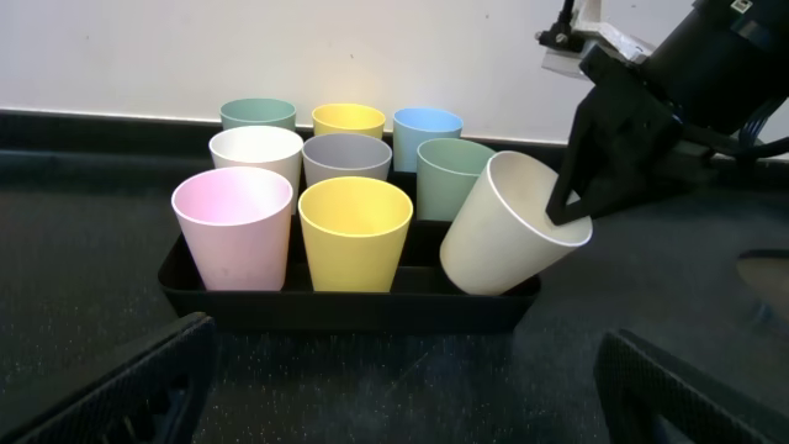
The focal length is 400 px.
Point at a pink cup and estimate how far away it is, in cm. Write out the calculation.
Position in the image: (231, 201)
Opposite edges: (232, 168), (232, 289)
Size in the image = 289 - 168 = 121 px
Actual size: about 8.5 cm
Depth = focal length * actual size / size in the image = 400 * 8.5 / 121 = 28.1 cm
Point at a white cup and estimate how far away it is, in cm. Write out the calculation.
Position in the image: (502, 244)
Opposite edges: (474, 187), (536, 271)
Size in the image = sqrt((536 - 474)^2 + (271 - 187)^2) = 104 px
Actual size: about 6.4 cm
Depth = focal length * actual size / size in the image = 400 * 6.4 / 104 = 24.6 cm
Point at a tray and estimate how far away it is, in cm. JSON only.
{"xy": [425, 307], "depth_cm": 27.0}
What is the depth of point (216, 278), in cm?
26.2
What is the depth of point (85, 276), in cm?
30.8
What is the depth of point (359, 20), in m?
0.42
